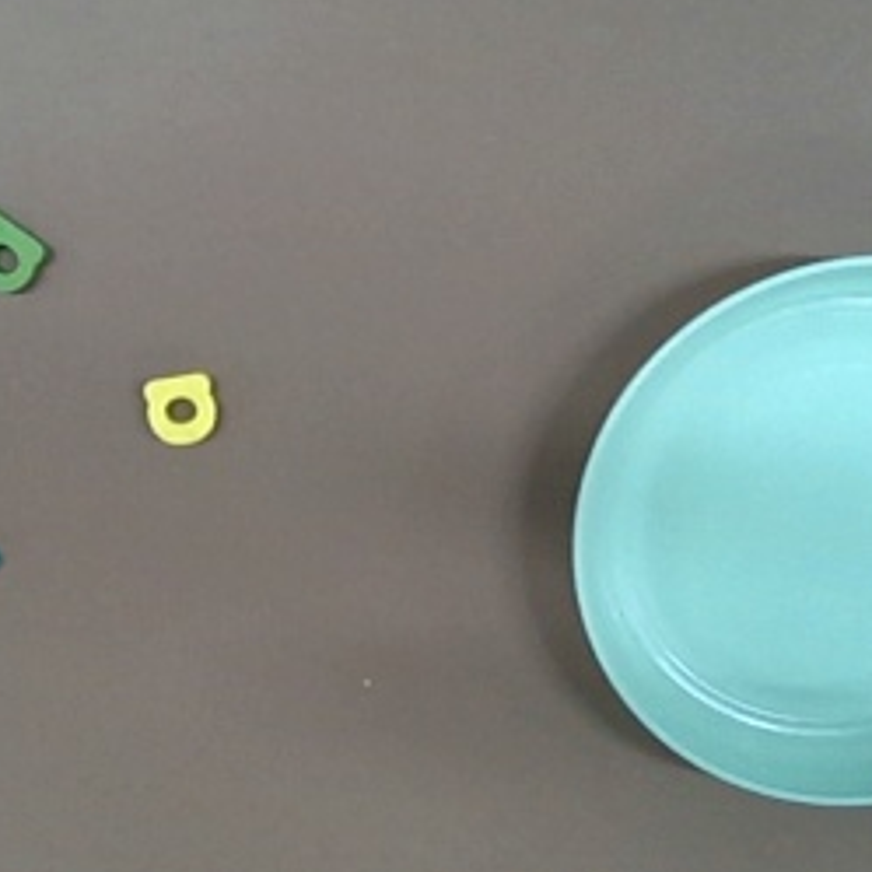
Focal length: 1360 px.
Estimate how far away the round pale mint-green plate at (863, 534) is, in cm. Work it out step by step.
Real size ~ 19.6 cm
Opposite edges: (866, 257), (866, 800)
Size in the image = 800 - 257 = 543 px
Distance from the camera = focal length * real size / size in the image = 1360 * 19.6 / 543 = 49.1 cm
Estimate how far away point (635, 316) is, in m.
0.482
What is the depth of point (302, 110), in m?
0.475
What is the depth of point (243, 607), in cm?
51.4
